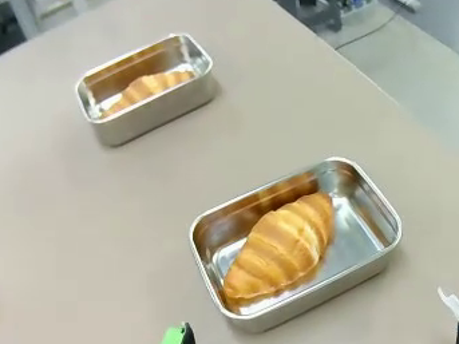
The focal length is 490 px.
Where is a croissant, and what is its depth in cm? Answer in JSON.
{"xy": [281, 253], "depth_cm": 45.4}
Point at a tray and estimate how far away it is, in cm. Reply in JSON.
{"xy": [367, 236], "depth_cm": 49.9}
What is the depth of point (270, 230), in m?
0.464
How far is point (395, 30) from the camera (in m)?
2.203
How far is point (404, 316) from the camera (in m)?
0.438
